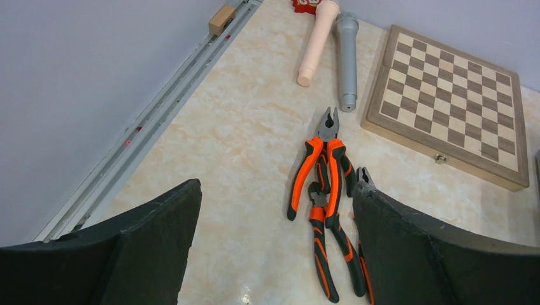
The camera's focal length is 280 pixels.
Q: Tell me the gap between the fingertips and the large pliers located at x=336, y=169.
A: 25.3 cm
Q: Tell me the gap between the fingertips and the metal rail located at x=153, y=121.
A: 38.5 cm
